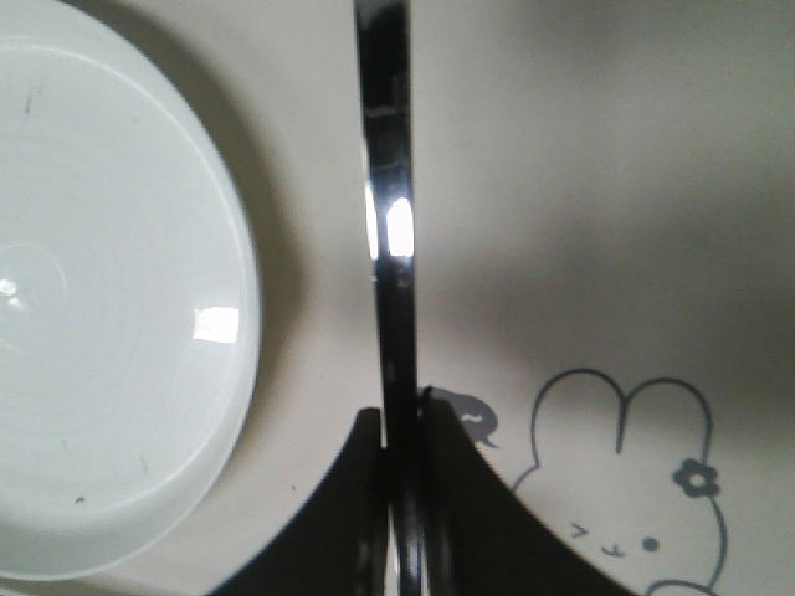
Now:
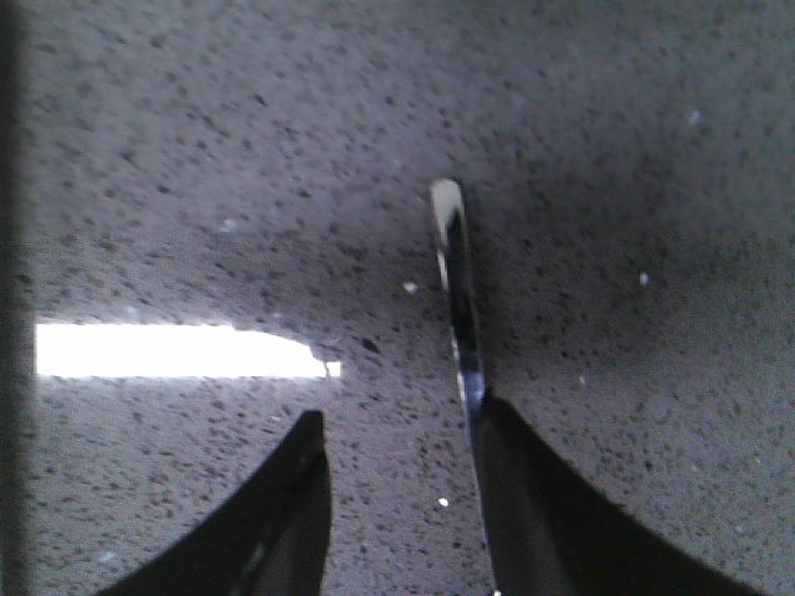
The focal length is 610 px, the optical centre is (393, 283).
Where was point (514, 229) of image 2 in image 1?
out of view
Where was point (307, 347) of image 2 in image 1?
out of view
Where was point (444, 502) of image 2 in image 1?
out of view
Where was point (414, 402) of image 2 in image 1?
out of view
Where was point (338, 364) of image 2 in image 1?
out of view
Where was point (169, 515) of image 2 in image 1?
out of view
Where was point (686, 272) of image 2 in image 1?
out of view
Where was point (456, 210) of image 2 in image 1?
out of view
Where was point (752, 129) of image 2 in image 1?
out of view
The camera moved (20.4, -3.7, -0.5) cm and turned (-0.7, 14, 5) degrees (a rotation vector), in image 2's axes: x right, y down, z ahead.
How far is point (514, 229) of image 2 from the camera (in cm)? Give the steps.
Match in image 1: out of view, so can't triangulate
Depth by eye ≈ 18.8 cm
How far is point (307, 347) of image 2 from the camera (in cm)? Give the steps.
Match in image 1: out of view, so can't triangulate
Depth by eye ≈ 19.1 cm
